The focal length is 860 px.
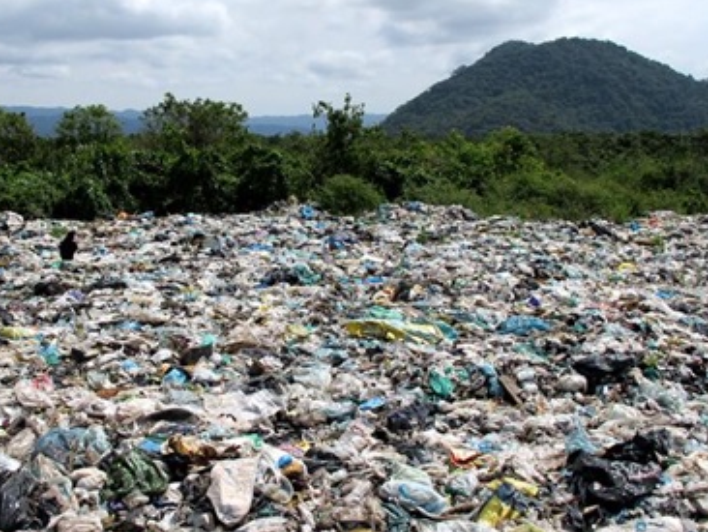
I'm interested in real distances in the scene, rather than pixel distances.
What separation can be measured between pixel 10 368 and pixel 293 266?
399 cm

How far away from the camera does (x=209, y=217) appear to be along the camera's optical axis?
14.6m

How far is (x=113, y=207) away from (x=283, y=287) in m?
8.09

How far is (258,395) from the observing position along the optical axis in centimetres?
546

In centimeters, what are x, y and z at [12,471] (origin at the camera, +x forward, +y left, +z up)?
(404, 166, -100)

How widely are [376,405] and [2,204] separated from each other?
12051mm

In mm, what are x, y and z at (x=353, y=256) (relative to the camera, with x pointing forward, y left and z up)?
(10951, 20, 122)

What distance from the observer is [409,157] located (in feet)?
60.4

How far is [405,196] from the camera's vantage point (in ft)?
55.3

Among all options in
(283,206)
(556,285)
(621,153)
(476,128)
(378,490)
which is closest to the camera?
(378,490)

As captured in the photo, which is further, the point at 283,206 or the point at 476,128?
the point at 476,128

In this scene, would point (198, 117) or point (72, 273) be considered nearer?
point (72, 273)

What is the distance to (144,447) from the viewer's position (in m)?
4.52

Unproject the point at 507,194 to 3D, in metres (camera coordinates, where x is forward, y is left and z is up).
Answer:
(17.43, -3.05, 1.43)

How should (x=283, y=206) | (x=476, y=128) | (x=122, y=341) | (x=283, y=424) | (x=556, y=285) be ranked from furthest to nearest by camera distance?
(x=476, y=128) > (x=283, y=206) > (x=556, y=285) > (x=122, y=341) > (x=283, y=424)

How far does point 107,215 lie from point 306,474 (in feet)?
39.3

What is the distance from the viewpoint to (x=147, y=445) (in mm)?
4547

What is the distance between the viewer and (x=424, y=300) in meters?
8.31

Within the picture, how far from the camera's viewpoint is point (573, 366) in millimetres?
6239

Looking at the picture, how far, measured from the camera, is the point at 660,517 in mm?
3974

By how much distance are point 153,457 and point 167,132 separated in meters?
18.9

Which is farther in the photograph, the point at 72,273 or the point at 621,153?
the point at 621,153

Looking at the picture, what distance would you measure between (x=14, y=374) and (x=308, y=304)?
2951 millimetres
